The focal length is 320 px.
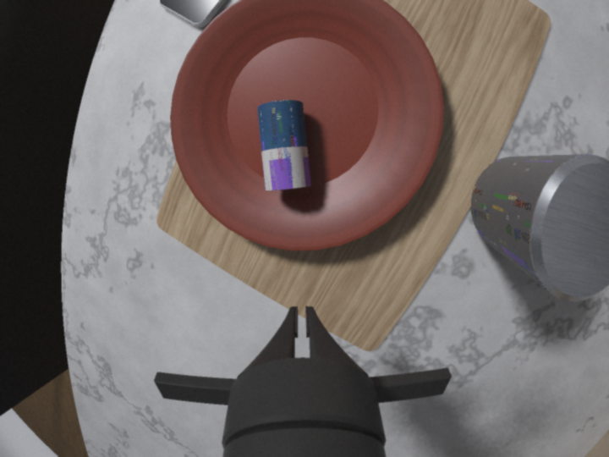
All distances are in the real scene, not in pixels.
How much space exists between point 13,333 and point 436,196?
2.738 ft

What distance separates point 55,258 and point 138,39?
22.57 inches

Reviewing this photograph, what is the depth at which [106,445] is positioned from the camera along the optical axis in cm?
42.8

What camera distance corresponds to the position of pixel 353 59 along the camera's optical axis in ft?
0.703

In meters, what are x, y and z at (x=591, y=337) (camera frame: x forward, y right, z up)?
(0.211, 0.288, -0.109)

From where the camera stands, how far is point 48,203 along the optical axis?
1.666ft

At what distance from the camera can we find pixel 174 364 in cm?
32.1

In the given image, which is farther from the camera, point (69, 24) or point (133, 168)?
point (69, 24)

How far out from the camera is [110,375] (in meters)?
0.361

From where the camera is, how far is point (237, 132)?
245mm

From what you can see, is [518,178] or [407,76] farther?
[407,76]

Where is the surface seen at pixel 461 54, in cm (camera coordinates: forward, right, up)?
(19.8, 12.1, 13.4)

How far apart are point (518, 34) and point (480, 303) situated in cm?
22.8

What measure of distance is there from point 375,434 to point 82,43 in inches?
27.67

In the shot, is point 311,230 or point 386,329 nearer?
point 311,230

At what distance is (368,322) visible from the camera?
0.841 feet

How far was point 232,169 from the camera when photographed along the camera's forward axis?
0.814 feet
